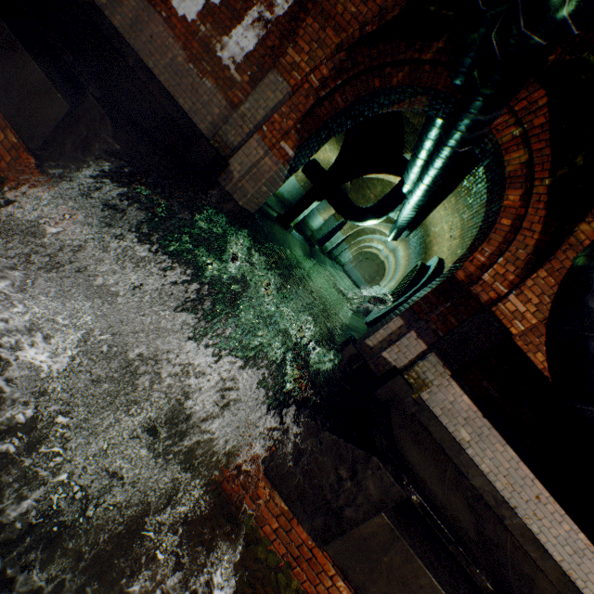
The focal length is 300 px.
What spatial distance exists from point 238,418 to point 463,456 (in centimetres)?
375

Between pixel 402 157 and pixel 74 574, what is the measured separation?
1062 centimetres

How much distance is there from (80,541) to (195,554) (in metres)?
1.51

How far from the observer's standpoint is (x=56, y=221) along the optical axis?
3.34 metres

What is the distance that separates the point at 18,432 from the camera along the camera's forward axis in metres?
3.89

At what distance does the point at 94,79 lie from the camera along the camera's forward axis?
421 cm

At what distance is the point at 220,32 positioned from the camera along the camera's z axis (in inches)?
203

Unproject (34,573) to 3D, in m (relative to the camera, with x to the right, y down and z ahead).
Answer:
(-3.25, 3.43, 3.69)

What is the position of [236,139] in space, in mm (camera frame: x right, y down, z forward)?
(-1021, -2642, 4988)

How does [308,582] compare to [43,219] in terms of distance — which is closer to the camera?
[308,582]

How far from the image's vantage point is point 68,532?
354cm

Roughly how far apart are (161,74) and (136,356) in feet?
17.0

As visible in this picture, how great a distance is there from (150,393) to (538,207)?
5.49m

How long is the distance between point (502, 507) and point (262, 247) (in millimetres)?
6211

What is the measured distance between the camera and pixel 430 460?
13.9 feet

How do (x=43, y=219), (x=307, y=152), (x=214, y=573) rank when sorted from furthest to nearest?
(x=307, y=152) → (x=43, y=219) → (x=214, y=573)

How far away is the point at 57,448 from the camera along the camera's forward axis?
12.3ft

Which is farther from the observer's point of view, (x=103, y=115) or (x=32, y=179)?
(x=32, y=179)

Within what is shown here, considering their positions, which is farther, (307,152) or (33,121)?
(307,152)

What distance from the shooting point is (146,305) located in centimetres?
337

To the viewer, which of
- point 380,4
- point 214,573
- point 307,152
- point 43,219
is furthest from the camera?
point 307,152

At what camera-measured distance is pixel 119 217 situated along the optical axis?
3.05 m

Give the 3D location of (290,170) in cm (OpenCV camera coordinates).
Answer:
(-13, -233, 546)
